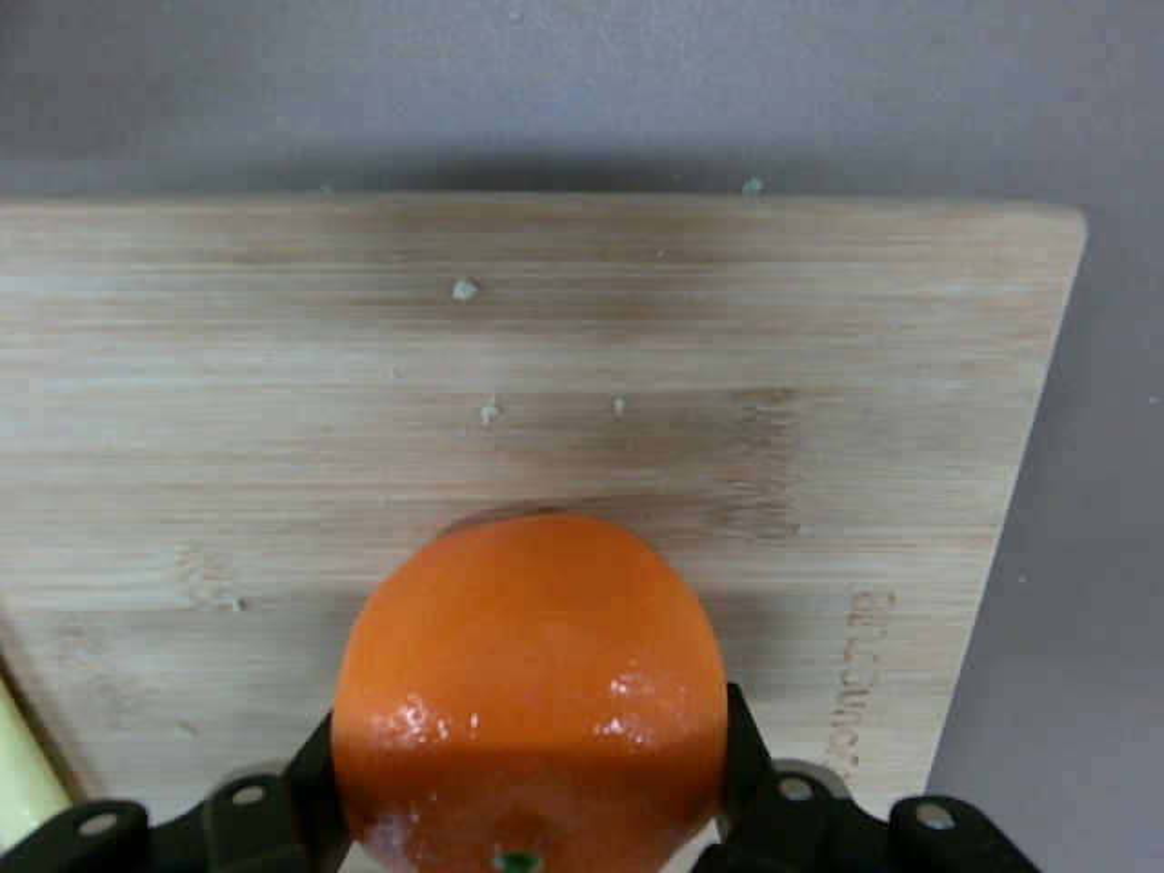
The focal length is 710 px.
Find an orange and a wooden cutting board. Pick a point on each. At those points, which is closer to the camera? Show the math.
Orange: at (531, 710), depth: about 10.7 cm
Wooden cutting board: at (782, 386), depth: about 13.9 cm
Comparison: 10.7 < 13.9
Answer: orange
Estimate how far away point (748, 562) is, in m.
0.157
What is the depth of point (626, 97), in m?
0.130
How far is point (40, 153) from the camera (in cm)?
13.4
